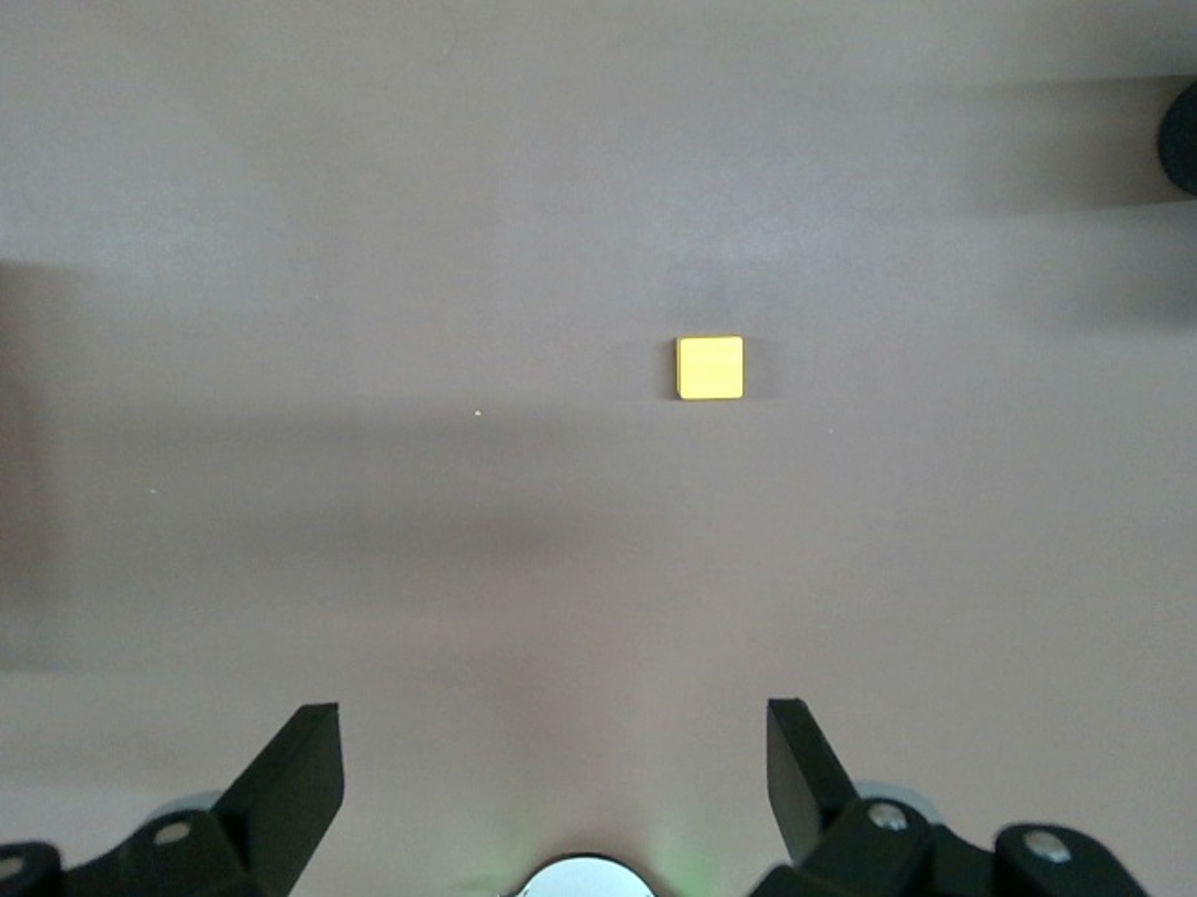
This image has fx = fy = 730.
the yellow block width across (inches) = 2.1
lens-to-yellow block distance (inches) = 22.9
